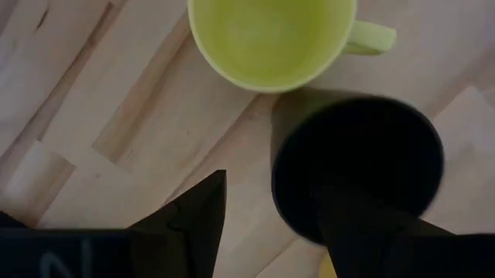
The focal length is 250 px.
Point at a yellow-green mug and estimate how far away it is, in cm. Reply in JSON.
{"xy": [271, 38], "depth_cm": 20.9}
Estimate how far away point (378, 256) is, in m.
0.061
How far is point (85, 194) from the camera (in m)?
0.260
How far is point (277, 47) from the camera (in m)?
0.210
